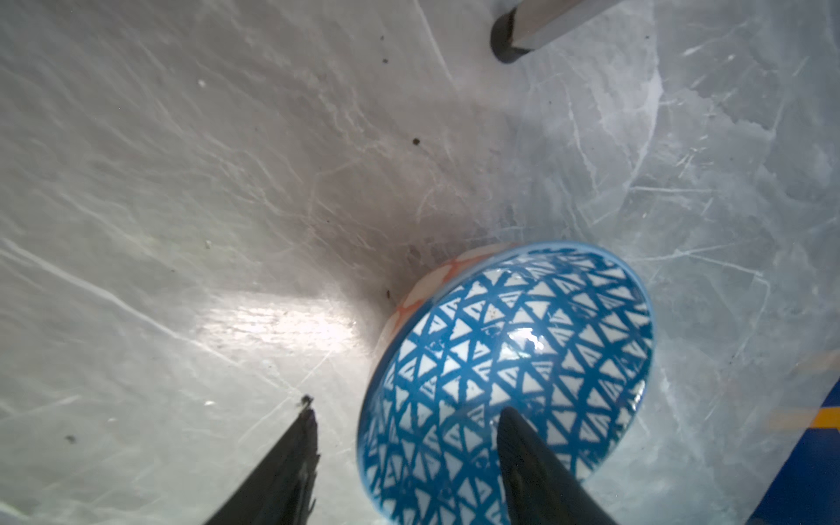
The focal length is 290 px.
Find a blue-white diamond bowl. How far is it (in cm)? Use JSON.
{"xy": [532, 336], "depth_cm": 14.3}
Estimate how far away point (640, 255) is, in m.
0.176
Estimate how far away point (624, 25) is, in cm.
13.2
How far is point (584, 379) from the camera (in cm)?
13.2
